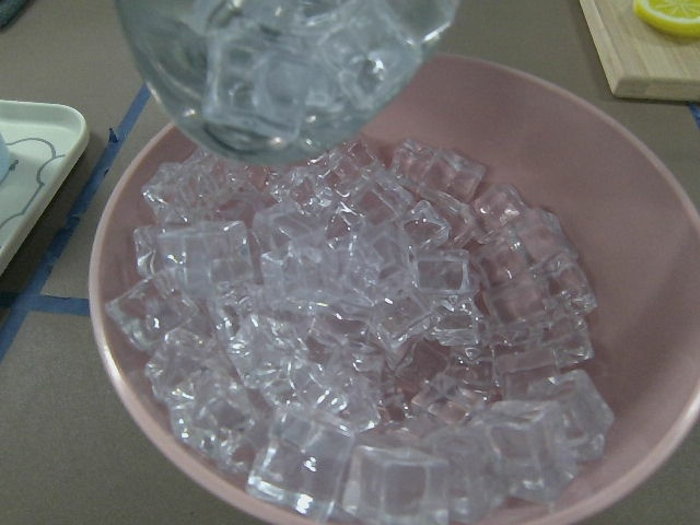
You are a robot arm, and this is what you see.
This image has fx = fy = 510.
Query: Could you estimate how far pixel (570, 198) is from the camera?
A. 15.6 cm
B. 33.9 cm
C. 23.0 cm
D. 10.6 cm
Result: C.
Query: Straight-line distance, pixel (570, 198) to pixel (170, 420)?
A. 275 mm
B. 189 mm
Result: B.
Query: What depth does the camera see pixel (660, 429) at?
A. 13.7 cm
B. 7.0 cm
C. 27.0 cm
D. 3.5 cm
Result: A.
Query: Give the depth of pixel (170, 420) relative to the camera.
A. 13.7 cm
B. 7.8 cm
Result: A.
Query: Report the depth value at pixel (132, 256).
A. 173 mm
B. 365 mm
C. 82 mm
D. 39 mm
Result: A.
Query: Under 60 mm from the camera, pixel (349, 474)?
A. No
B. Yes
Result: A.
